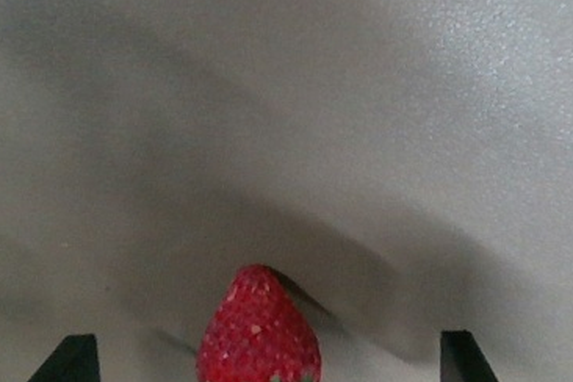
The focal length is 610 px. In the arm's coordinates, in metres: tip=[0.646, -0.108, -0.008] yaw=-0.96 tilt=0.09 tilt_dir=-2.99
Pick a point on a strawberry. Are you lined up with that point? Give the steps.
Strawberry: at (260, 353)
Spot straight below the gripper: (270, 348)
Error right in the image ≈ 0.001 m
Error up in the image ≈ 0.015 m
Image right, in the arm's axes = (cos(yaw), sin(yaw)) = (cos(-0.96), sin(-0.96)) = (0.574, -0.819)
Image up, in the arm's axes = (-sin(yaw), cos(yaw)) = (0.819, 0.574)
Move = error right * image right + error up * image up = 0.001 * (0.574, -0.819) + 0.015 * (0.819, 0.574) = (0.013, 0.008) m
New position = tip + move = (0.646, -0.108) + (0.013, 0.008) = (0.659, -0.100) m
Distance to move = sqrt(0.013^2 + 0.008^2) = 0.015 m
Lined up (within 0.02 m)? 0.015 < 0.02, so yes
